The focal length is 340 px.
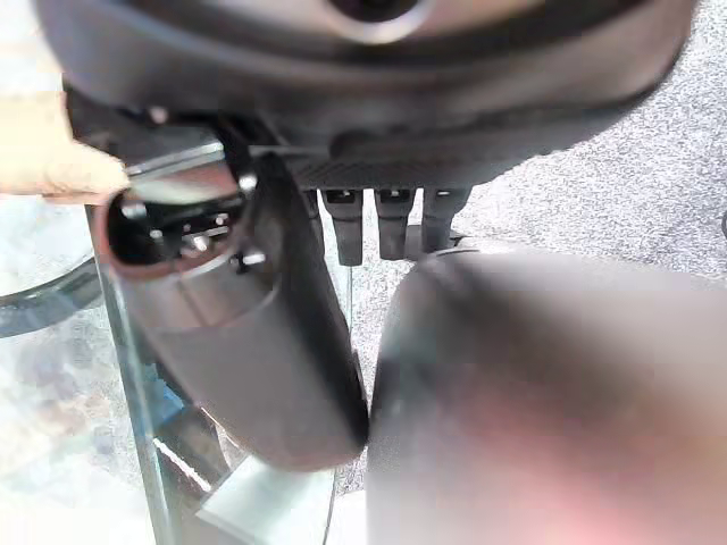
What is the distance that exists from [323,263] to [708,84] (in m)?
0.793

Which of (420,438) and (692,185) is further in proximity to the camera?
(692,185)

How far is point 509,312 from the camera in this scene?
0.217ft

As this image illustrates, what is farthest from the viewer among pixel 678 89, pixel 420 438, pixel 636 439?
pixel 678 89

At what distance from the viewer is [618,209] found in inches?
23.65

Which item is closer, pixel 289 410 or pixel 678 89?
pixel 289 410

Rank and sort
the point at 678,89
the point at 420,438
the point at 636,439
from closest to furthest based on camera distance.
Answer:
the point at 636,439 → the point at 420,438 → the point at 678,89

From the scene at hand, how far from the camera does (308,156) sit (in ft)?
0.201

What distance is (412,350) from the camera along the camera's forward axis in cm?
8.7

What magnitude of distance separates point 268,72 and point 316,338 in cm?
4.8

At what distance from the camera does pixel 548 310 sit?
63mm

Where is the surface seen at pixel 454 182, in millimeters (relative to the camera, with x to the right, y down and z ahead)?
(20, -22, 77)

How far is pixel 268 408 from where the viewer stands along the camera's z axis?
0.077 metres

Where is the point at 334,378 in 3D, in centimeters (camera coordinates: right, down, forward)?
(-0.7, 2.3, 8.2)

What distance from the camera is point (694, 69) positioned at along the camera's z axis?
549 millimetres

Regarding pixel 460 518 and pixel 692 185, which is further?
pixel 692 185

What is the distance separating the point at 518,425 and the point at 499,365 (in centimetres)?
1.2

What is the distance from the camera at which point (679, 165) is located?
56.7 cm

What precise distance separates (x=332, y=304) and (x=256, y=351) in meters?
0.020

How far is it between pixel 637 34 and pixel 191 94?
6.3 cm

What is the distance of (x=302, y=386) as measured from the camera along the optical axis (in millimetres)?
76

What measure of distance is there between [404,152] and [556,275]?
0.041 metres

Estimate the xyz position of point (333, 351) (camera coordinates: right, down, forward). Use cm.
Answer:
(-0.7, 1.6, 7.8)
